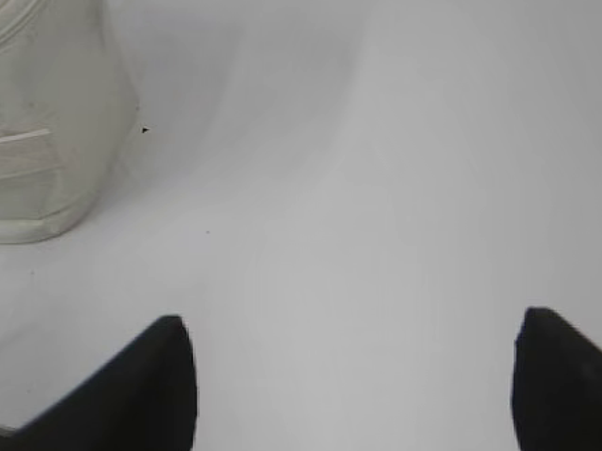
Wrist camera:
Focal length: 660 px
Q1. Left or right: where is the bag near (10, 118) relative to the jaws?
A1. left

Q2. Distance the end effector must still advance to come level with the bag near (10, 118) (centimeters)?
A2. approximately 19.8 centimeters

